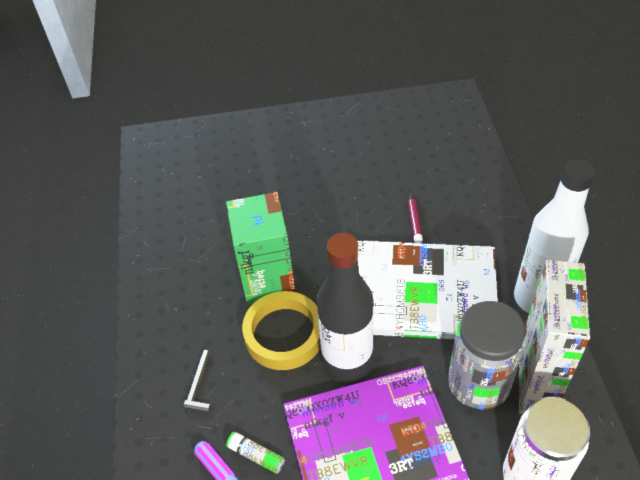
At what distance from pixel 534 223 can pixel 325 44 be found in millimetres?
1567

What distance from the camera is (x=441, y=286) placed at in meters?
0.940

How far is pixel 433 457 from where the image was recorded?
802mm

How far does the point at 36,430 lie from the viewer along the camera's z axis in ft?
5.052

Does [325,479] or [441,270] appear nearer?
[325,479]

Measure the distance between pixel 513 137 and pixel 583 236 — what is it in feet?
4.031

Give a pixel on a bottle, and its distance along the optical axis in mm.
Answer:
(556,230), 806 mm

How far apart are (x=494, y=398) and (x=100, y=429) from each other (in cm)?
98.1

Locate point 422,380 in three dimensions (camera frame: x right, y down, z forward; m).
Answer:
(0.118, 0.162, 0.859)

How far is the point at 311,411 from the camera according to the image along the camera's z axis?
842 mm

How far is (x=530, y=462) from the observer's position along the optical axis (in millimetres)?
709

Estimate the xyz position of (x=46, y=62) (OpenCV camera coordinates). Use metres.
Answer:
(-0.838, -0.544, 2.288)

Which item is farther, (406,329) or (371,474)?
(406,329)

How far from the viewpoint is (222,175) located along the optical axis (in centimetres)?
109.7

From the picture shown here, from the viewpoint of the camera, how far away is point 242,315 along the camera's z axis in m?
0.945

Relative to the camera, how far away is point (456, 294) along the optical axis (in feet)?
3.057

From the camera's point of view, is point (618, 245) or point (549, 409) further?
point (618, 245)

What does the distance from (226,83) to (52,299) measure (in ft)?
2.697
